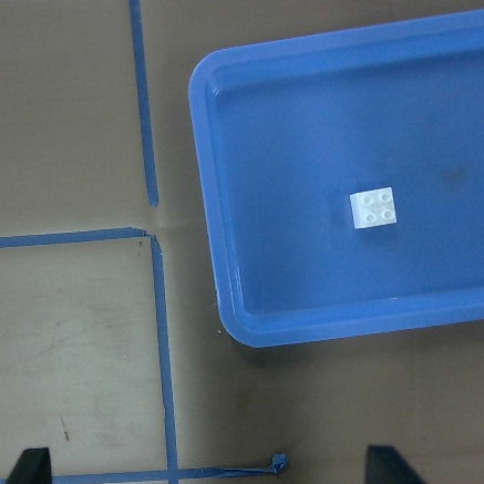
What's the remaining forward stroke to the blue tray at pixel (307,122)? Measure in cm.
Roughly 33.5 cm
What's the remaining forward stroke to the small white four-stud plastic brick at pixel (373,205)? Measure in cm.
Roughly 31.0 cm
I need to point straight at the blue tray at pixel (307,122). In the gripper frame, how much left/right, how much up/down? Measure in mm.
Right 114 mm and up 159 mm
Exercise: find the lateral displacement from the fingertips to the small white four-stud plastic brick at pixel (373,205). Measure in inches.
Right 6.7 in
